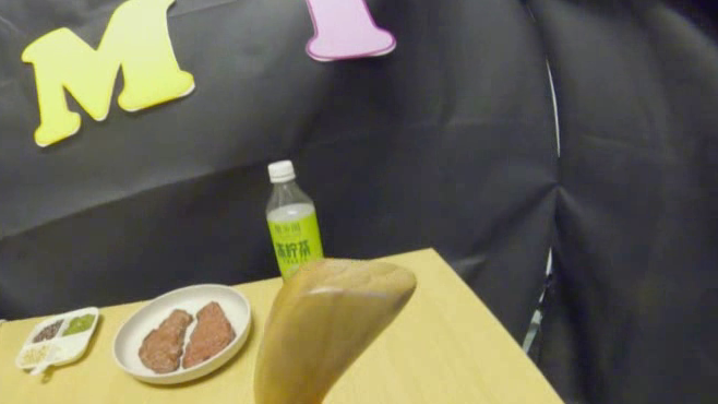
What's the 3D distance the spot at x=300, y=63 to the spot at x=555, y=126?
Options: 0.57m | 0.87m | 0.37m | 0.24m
0.57m
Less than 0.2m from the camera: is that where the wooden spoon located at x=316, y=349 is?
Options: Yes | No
Yes
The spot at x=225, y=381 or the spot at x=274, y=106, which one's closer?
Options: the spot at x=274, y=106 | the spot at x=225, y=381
the spot at x=225, y=381
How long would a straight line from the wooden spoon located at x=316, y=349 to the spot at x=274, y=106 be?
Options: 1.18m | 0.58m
0.58m
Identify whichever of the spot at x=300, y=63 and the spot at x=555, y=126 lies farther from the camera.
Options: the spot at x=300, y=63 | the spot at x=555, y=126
the spot at x=555, y=126
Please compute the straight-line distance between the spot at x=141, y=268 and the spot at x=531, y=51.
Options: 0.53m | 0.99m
0.99m
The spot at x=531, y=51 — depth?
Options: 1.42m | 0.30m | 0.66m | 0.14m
0.66m
